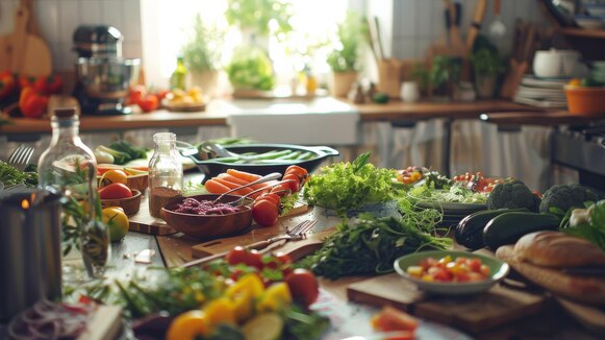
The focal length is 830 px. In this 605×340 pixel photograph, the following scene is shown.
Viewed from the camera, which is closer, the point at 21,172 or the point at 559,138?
the point at 21,172

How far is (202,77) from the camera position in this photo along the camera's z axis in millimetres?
5258

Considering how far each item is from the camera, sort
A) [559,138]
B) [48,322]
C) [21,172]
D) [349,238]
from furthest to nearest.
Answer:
[559,138]
[21,172]
[349,238]
[48,322]

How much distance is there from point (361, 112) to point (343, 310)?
308cm

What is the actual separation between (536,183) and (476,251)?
267 cm

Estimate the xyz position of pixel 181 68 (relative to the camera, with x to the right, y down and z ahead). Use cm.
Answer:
(-74, -62, 509)

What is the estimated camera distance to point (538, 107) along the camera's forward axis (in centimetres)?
476

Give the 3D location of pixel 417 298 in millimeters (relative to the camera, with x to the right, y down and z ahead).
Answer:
(225, 253, 1642)

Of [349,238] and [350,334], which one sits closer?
[350,334]

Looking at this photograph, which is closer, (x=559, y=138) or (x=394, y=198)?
(x=394, y=198)

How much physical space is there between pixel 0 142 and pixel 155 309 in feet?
10.2

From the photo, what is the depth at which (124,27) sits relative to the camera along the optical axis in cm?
508

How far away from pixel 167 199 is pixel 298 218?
37 centimetres

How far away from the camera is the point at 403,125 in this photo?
15.4 ft

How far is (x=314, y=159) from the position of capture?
9.21 ft

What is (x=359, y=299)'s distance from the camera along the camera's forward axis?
5.56ft

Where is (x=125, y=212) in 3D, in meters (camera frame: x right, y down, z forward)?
(-0.50, 0.12, 2.37)

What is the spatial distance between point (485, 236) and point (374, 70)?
12.2 ft

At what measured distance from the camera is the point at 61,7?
5.00 metres

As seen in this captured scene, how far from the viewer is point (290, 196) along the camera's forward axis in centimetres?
238

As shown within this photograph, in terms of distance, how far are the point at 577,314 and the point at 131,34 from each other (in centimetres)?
403

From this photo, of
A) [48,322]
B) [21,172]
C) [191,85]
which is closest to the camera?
[48,322]

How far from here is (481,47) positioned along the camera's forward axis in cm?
527
